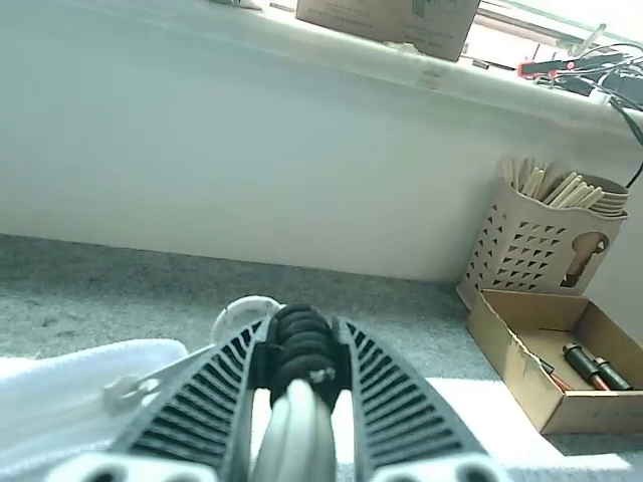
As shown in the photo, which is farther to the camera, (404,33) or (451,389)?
(404,33)

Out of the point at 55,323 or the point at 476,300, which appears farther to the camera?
the point at 476,300

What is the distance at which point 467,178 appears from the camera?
53.7 cm

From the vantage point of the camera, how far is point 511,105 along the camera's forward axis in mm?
482

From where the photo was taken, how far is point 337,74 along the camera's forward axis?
45.5 cm

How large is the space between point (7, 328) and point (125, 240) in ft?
0.52

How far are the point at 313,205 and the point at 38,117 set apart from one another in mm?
282

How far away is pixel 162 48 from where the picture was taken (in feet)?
1.37

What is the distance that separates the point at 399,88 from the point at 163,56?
0.23m

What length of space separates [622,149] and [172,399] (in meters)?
0.62

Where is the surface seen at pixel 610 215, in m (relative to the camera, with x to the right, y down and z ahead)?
(0.305, -0.029, 0.500)

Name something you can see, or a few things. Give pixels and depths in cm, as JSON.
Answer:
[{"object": "white wall", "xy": [252, 151], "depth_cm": 47.8}, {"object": "open cardboard box", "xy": [553, 351], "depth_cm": 50.9}]

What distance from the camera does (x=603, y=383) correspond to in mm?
455

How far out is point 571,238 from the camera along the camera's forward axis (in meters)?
0.51

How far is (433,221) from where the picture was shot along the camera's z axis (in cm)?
55.7

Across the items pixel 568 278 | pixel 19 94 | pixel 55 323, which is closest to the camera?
pixel 55 323

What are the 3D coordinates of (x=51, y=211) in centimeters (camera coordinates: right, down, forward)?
(-29.2, -3.2, 47.3)

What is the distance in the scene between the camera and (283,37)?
0.41m
